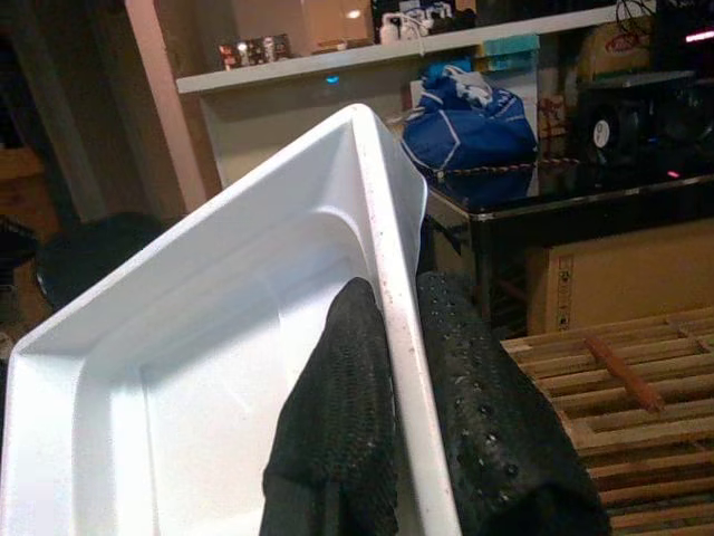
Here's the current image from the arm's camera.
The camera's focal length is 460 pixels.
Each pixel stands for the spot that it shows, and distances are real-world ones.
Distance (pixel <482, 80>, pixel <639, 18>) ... 402 mm
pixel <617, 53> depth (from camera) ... 1084 mm
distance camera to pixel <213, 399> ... 168 mm
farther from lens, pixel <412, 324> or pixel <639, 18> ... pixel <639, 18>
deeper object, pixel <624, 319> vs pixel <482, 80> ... pixel <482, 80>
